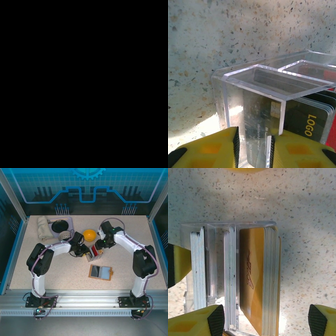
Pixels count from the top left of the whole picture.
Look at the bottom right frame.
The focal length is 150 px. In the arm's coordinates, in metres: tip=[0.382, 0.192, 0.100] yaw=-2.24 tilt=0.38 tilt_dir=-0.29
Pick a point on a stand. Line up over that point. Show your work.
Stand: at (232, 278)
Going straight down, the gripper lands at: (269, 301)
Error right in the image ≈ -0.033 m
Error up in the image ≈ 0.014 m
Image right, in the arm's axes = (cos(yaw), sin(yaw)) = (cos(-2.24), sin(-2.24)) = (-0.620, -0.784)
Image up, in the arm's axes = (-sin(yaw), cos(yaw)) = (0.784, -0.620)
Move = error right * image right + error up * image up = -0.033 * (-0.620, -0.784) + 0.014 * (0.784, -0.620) = (0.031, 0.017) m
Goal = tip + move = (0.382, 0.192) + (0.031, 0.017) = (0.413, 0.209) m
Length of the move = sqrt(0.031^2 + 0.017^2) = 0.035 m
Lined up to begin with (within 0.02 m)? 0.035 >= 0.02, so no
